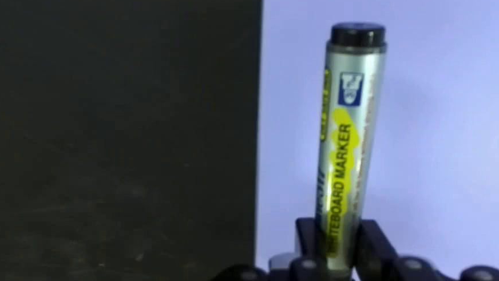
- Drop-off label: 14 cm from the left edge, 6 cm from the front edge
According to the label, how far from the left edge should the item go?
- 14 cm
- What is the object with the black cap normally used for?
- It is used for writing or drawing on a whiteboard.
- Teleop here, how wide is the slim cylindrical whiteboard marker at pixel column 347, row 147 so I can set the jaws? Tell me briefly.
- Around 17 mm, I'd say.
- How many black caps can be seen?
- Just one.
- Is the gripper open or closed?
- The gripper is closed around an object.
